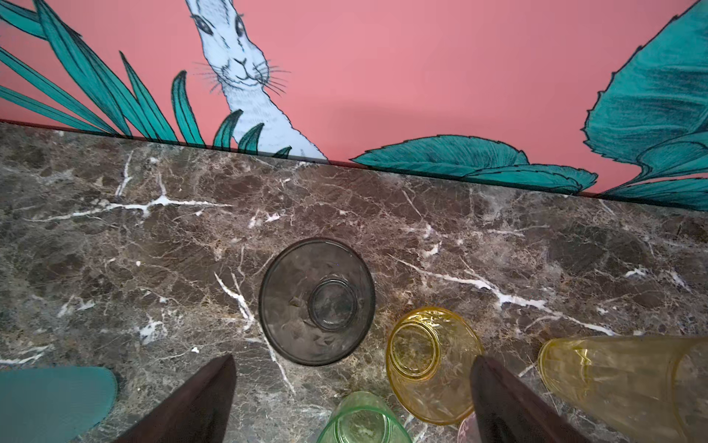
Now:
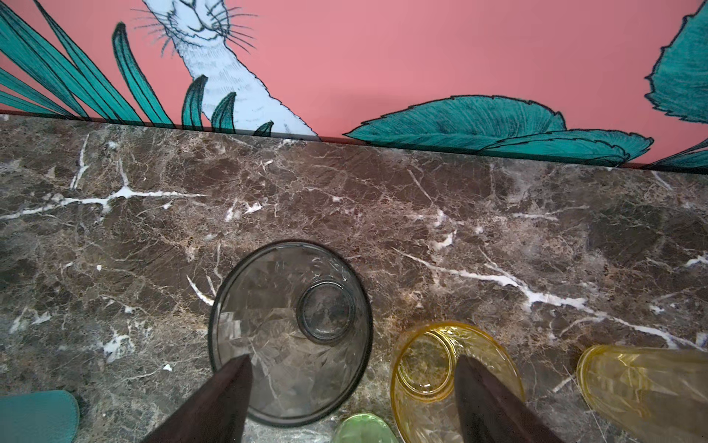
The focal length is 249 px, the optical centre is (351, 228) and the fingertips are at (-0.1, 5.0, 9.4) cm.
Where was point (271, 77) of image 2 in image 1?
[295, 113]
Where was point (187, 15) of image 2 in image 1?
[237, 69]
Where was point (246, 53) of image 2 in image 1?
[277, 96]
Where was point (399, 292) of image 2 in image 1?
[393, 291]
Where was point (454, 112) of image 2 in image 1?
[439, 146]
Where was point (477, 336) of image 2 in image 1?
[458, 322]
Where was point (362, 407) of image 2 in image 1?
[361, 386]
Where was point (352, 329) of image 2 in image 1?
[354, 319]
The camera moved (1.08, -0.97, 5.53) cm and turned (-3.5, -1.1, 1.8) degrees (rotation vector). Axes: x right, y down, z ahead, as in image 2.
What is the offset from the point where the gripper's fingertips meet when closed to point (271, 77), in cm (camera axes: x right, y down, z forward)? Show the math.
Same point in image 1: (295, 113)
Lens distortion: small
Corrected for the turn = (295, 113) rotated by (3.5, 1.1, -1.8) degrees = (294, 96)
Shift in x = 294 - 271 = 23 px
Pixels from centre = 294 - 351 = -57 px
Depth = (focal length * move right - pixels from centre * move ahead) / shift = (249 * 1.08 - (-57) * 5.53) / 23 = (268.92 - (-315.21)) / 23 = 584.13 / 23 = 25.4 cm
Right of the camera ~ -8.1 cm
Down from the camera ~ -14.5 cm
From the fingertips = (right, down, depth) - fingertips = (-8.1, -14.5, 25.4) - (-0.1, 5.0, 9.4) = (-8.0, -19.5, 16.0) cm
Between the fingers? no
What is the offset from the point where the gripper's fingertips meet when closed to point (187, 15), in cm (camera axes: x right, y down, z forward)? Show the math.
Same point in image 1: (237, 69)
Lens distortion: small
Corrected for the turn = (237, 69) rotated by (3.5, 1.1, -1.8) degrees = (233, 52)
Shift in x = 233 - 187 = 46 px
Pixels from centre = 233 - 351 = -118 px
Depth = (focal length * move right - pixels from centre * move ahead) / shift = (249 * 1.08 - (-118) * 5.53) / 46 = (268.92 - (-652.54)) / 46 = 921.46 / 46 = 20.0 cm
Right of the camera ~ -13.2 cm
Down from the camera ~ -16.0 cm
From the fingertips = (right, down, depth) - fingertips = (-13.2, -16.0, 20.0) - (-0.1, 5.0, 9.4) = (-13.1, -21.0, 10.6) cm
Between the fingers? no
